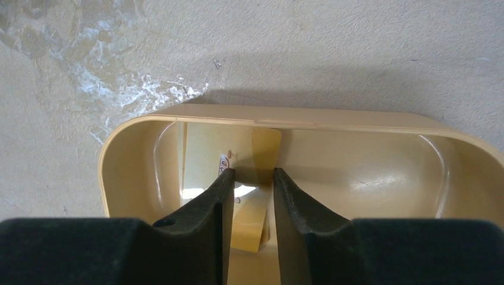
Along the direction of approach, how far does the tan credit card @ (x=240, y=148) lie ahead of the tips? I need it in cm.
1.2cm in the pointing direction.
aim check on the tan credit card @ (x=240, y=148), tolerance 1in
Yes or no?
Yes.
